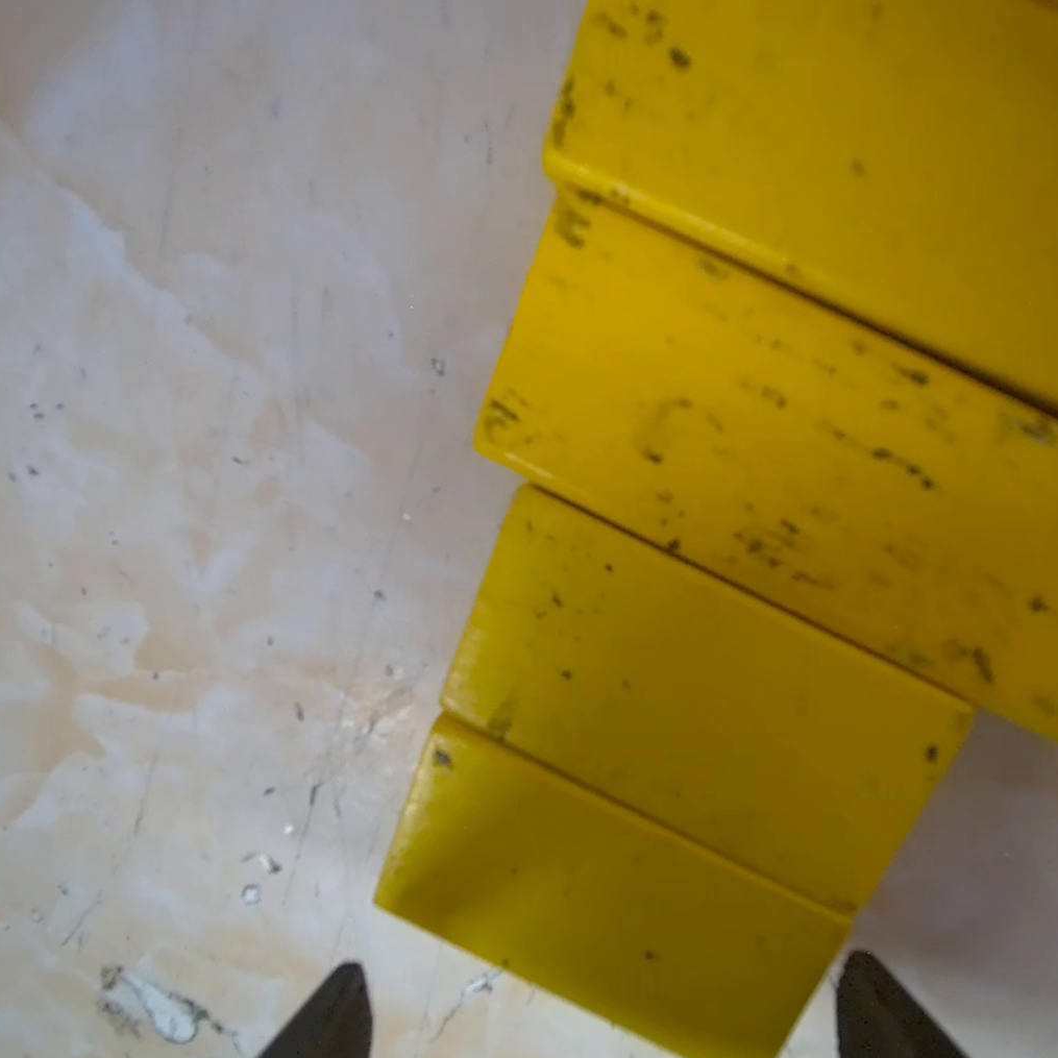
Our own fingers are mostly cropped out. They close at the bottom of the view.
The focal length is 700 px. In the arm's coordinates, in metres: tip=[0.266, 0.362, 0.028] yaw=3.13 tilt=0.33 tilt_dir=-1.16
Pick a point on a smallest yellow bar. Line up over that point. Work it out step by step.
Smallest yellow bar: at (619, 908)
Where the gripper would land: (601, 1000)
Error right in the image ≈ 0.003 m
Error up in the image ≈ 0.014 m
Image right, in the arm's axes = (cos(yaw), sin(yaw)) = (cos(3.13), sin(3.13)) = (-1.000, 0.012)
Image up, in the arm's axes = (-sin(yaw), cos(yaw)) = (-0.012, -1.000)
Move = error right × image right + error up × image up = 0.003 × (-1.000, 0.012) + 0.014 × (-0.012, -1.000) = (-0.003, -0.014) m
Goal = tip + move = (0.266, 0.362) + (-0.003, -0.014) = (0.263, 0.348) m
Length of the move = √((-0.003)² + (-0.014)²) = 0.014 m
Lined up already (within 0.02 m)? 0.014 < 0.02, so yes
